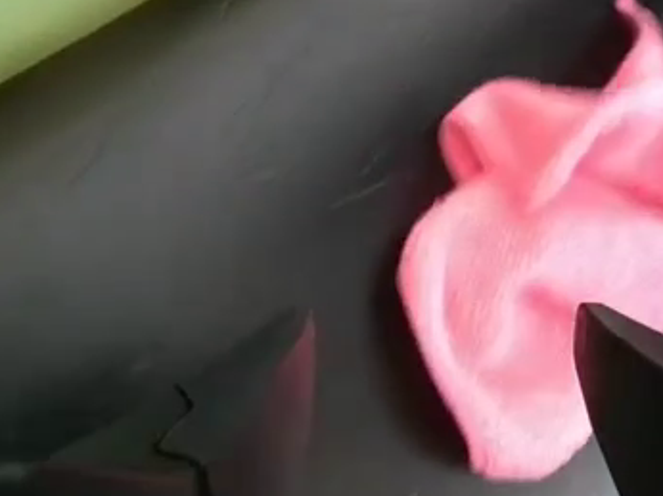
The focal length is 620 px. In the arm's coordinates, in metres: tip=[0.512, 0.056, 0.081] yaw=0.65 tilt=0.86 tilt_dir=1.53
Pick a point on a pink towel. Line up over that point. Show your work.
Pink towel: pixel (656, 242)
Going straight down, the gripper lands at: (260, 361)
Offset right in the image ≈ 0.118 m
Offset up in the image ≈ 0.042 m
Image right, in the arm's axes = (cos(yaw), sin(yaw)) = (cos(0.65), sin(0.65)) = (0.796, 0.605)
Image up, in the arm's axes = (-sin(yaw), cos(yaw)) = (-0.605, 0.796)
Move = offset right · image right + offset up · image up = 0.118 · (0.796, 0.605) + 0.042 · (-0.605, 0.796) = (0.069, 0.105) m
Target = tip + move = (0.512, 0.056) + (0.069, 0.105) = (0.581, 0.161) m
Distance to move = √(0.069² + 0.105²) = 0.126 m
Lined up before moving (within 0.02 m)? 0.126 ≥ 0.02, so no
